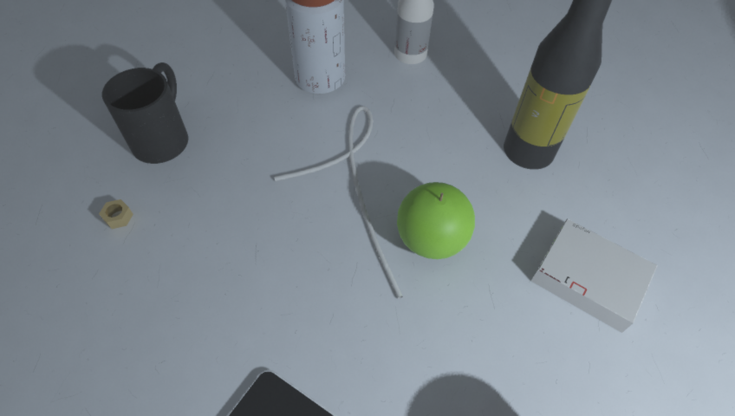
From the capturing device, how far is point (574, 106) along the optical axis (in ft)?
1.68

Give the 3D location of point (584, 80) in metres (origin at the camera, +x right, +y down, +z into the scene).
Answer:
(0.203, -0.119, 0.484)

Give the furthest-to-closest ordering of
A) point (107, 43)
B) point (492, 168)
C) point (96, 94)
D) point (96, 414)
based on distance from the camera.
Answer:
point (107, 43) > point (96, 94) > point (492, 168) > point (96, 414)

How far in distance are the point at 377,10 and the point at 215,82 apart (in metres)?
0.26

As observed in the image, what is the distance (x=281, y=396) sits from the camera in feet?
1.44

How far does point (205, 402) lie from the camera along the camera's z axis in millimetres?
442

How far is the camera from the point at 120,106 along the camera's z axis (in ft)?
1.86

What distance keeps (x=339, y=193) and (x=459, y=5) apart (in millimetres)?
381

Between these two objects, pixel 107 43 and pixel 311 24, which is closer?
pixel 311 24

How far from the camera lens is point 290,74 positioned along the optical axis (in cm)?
67.2

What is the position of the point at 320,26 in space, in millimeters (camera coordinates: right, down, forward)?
(-51, -198, 565)

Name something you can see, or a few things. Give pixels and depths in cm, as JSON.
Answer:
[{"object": "mug", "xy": [150, 123], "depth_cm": 53.7}]

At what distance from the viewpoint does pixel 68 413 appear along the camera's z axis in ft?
1.43

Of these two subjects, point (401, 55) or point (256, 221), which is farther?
point (401, 55)

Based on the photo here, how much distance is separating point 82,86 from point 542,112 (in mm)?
553

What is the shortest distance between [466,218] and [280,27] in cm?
41.9

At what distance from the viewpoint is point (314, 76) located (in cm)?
62.3

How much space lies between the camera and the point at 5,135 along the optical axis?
605 millimetres
